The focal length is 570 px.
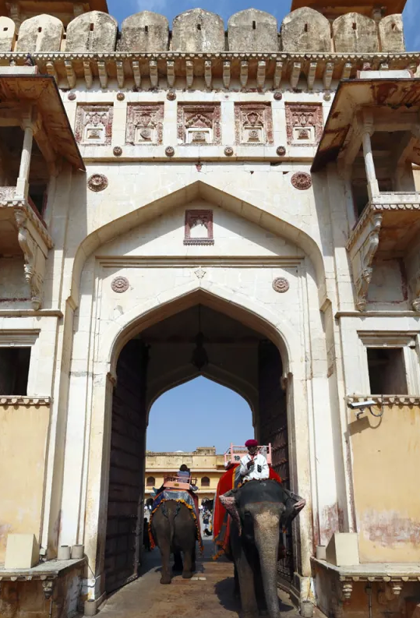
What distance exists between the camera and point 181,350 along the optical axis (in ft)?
44.7

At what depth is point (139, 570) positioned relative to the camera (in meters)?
10.8

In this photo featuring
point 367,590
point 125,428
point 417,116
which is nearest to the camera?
point 367,590

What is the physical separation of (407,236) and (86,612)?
21.9 ft

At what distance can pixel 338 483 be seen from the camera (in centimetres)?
785

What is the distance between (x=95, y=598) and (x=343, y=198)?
673cm

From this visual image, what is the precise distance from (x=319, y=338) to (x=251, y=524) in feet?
11.2

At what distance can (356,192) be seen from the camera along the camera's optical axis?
9.35 m

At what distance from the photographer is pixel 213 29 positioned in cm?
974

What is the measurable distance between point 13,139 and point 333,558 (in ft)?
25.0

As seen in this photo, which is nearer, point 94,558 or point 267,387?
point 94,558

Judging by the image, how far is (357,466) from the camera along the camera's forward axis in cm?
745

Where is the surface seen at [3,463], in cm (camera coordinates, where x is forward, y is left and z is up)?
(741, 269, -200)

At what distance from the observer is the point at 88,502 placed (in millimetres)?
7972

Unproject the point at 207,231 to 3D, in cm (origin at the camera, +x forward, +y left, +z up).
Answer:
(931, 4, 128)

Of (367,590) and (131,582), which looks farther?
(131,582)

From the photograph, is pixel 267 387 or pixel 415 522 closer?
pixel 415 522

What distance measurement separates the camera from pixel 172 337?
43.5 feet

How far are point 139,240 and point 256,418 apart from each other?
5.84 metres

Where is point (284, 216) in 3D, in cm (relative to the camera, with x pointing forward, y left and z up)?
(887, -117, 145)

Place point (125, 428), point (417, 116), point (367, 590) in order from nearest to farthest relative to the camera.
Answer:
point (367, 590), point (417, 116), point (125, 428)

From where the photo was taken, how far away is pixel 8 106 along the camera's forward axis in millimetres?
7895

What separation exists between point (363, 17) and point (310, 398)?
663 centimetres
